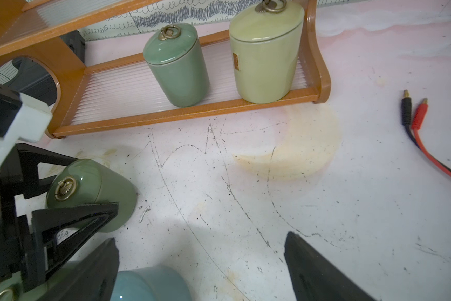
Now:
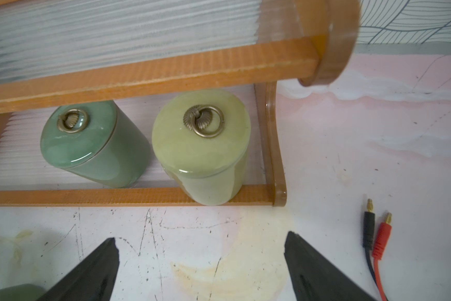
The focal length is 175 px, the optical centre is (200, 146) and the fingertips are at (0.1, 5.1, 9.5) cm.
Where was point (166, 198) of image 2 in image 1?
[227, 105]
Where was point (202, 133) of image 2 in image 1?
[271, 9]
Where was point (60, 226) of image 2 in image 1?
[138, 143]
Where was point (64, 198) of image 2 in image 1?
[144, 118]
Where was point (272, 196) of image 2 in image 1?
[318, 92]
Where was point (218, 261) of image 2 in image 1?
[273, 149]
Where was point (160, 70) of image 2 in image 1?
out of view
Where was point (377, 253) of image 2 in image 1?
[416, 125]
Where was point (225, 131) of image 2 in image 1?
[286, 9]
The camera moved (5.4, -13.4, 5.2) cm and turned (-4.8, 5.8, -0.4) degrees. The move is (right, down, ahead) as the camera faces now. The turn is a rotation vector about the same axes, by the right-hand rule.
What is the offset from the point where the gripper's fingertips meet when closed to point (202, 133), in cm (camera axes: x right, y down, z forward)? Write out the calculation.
In image 1: (271, 9)
Lens distortion: small, but non-square pixels can throw off triangulation
Depth by eye: about 12.1 cm
Right of the camera = (x - centre x) * depth / focal length = (202 - 200) * 12.1 / 175 = 0.1 cm
Down from the camera = (y - centre y) * depth / focal length = (133 - 146) * 12.1 / 175 = -0.9 cm
From the fingertips = (right, down, depth) - fingertips = (0.1, -0.9, 12.1) - (0.1, 5.1, 9.5) = (0.0, -6.0, 2.6) cm
Would the fingertips close on that exact spot? no
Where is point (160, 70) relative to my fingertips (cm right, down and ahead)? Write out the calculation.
In image 1: out of view, so can't triangulate
Depth by eye: about 9.3 cm
Right of the camera: about -2.1 cm
Down from the camera: about -3.8 cm
From the fingertips = (right, down, depth) - fingertips = (-2.1, -3.8, 9.3) - (0.1, 5.1, 9.5) = (-2.2, -8.9, -0.2) cm
Would the fingertips close on that exact spot? no
